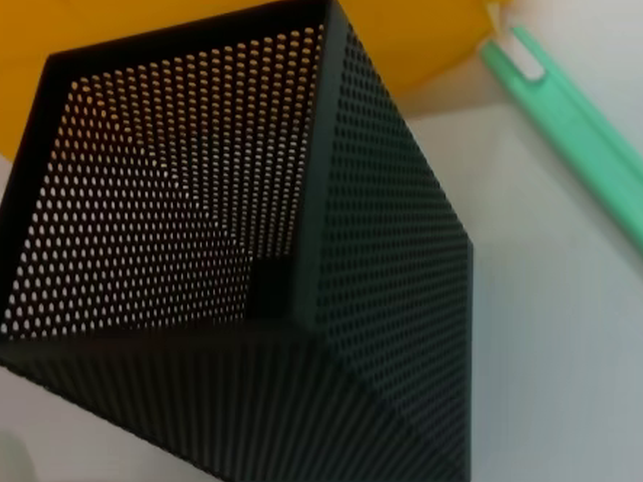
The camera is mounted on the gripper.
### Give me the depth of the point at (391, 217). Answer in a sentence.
Looking through the camera, the point at (391, 217) is about 192 millimetres away.

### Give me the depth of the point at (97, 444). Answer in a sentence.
Looking through the camera, the point at (97, 444) is about 283 millimetres away.

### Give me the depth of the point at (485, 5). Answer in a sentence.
Looking through the camera, the point at (485, 5) is about 252 millimetres away.

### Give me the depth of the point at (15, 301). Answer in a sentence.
Looking through the camera, the point at (15, 301) is about 182 millimetres away.

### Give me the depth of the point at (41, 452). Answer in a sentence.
Looking through the camera, the point at (41, 452) is about 291 millimetres away.

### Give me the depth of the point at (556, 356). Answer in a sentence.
Looking through the camera, the point at (556, 356) is about 236 millimetres away.

